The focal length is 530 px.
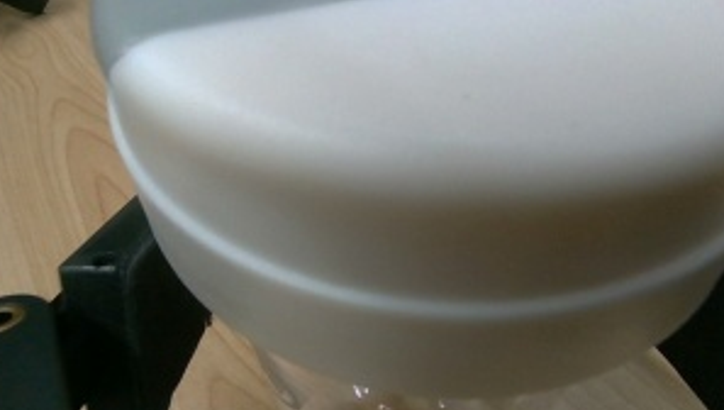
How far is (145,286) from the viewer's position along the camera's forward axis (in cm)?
7.0

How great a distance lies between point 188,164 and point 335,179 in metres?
0.014

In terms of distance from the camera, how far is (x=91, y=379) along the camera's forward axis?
0.234 feet

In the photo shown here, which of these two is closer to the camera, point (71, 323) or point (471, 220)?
point (471, 220)

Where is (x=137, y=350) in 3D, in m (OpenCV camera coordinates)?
(-0.029, 0.019, 0.070)

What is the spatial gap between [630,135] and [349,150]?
0.022 m

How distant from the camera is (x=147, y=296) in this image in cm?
7.1

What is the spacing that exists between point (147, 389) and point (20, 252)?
16.0 cm

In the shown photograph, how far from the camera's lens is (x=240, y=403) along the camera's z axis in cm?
15.6

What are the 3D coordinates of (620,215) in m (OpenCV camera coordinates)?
(0.021, 0.001, 0.043)

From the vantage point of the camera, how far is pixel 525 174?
0.134 feet

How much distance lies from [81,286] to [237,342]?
4.21 inches

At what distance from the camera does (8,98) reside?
0.264 m

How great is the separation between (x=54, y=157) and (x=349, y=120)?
0.233 meters

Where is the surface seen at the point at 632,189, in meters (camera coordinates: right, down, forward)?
(0.021, -0.001, 0.042)

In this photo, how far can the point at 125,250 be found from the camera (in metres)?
0.070

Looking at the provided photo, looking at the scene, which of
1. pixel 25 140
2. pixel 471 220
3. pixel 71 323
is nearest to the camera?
pixel 471 220

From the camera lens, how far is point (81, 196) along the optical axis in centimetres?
21.5

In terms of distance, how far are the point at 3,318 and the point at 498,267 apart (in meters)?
0.059

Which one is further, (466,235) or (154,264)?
(154,264)

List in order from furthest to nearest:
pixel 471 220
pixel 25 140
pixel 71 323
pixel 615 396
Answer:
pixel 25 140 → pixel 615 396 → pixel 71 323 → pixel 471 220

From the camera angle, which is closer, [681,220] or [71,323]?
[681,220]

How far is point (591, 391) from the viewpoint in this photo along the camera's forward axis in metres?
0.152
